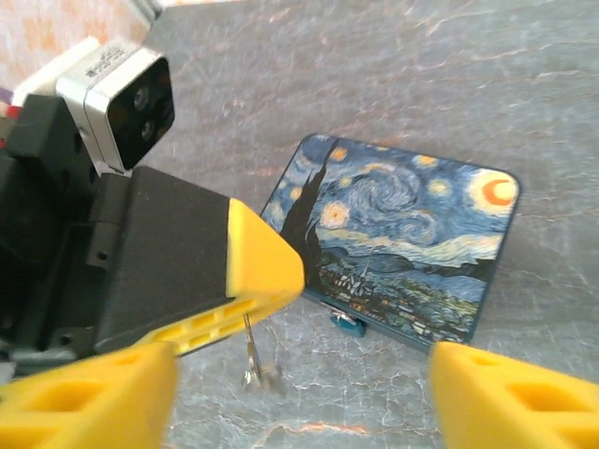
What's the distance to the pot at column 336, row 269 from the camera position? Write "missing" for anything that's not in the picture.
missing
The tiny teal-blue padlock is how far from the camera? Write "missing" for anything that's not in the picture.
around 27.9 centimeters
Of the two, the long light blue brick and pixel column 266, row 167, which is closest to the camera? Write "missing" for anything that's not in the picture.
missing
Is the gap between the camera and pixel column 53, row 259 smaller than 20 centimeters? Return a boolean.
true
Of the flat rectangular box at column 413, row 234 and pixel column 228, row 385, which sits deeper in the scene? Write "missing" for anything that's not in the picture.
pixel column 228, row 385
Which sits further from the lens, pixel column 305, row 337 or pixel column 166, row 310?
pixel column 305, row 337
